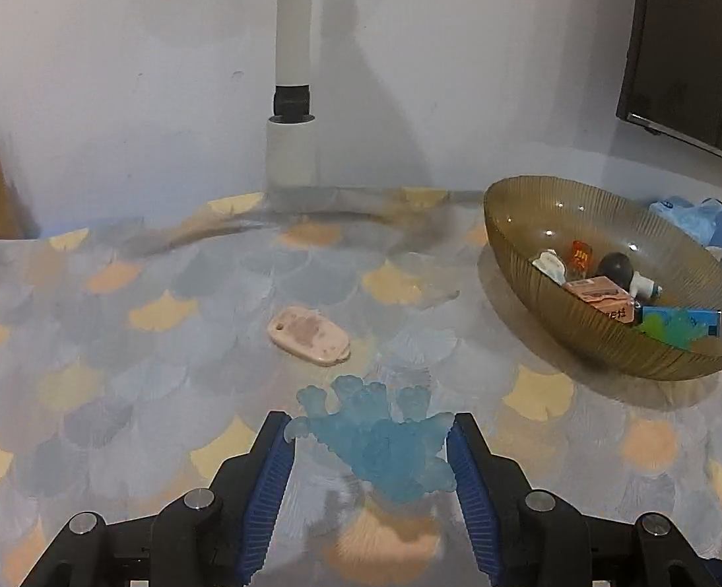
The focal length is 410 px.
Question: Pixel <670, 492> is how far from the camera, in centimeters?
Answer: About 17.7 centimeters.

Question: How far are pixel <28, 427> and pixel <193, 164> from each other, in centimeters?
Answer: About 31.2 centimeters.

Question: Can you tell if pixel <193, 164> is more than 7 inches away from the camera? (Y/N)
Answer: Y.

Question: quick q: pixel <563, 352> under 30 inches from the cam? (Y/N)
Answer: Y.

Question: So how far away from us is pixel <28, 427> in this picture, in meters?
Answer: About 0.191 meters.

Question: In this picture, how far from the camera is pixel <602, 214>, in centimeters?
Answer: About 37.3 centimeters.

